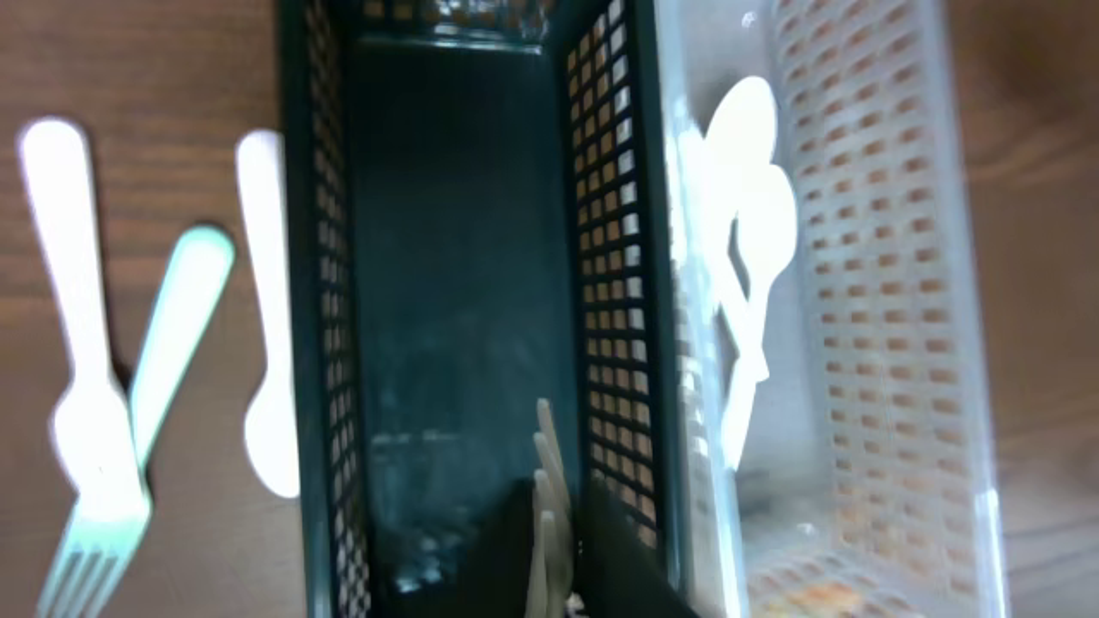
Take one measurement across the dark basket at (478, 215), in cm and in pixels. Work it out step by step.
Real size ≈ 12.4 cm
Edge pixels: (292, 309), (670, 290)
Size in pixels = √((670 - 292)² + (309 - 290)²) = 378 px
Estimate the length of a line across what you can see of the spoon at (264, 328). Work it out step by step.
Real size ≈ 15.7 cm
Edge pixels: (255, 131), (273, 491)
Size in pixels = √((273 - 255)² + (491 - 131)²) = 360 px
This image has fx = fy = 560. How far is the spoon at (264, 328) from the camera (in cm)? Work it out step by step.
Depth = focal length · real size / size in pixels = 560 · 15.7 / 360 = 24.4 cm
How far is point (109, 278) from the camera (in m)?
0.227
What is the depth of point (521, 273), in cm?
26.8
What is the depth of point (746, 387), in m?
0.303
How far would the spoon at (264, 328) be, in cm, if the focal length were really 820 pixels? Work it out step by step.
Depth = focal length · real size / size in pixels = 820 · 15.7 / 360 = 35.8 cm
